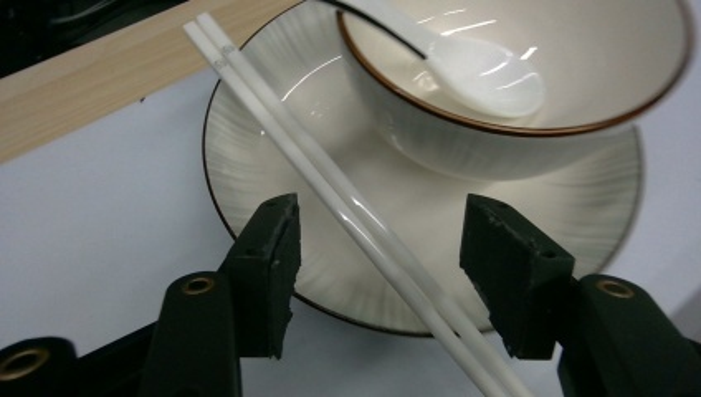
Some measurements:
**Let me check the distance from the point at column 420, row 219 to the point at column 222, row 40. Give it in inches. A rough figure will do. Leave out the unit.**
5

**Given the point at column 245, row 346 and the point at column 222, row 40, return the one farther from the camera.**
point at column 222, row 40

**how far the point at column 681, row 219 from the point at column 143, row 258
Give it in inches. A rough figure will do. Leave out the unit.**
10

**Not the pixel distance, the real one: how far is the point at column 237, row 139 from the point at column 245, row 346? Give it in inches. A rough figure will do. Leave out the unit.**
4

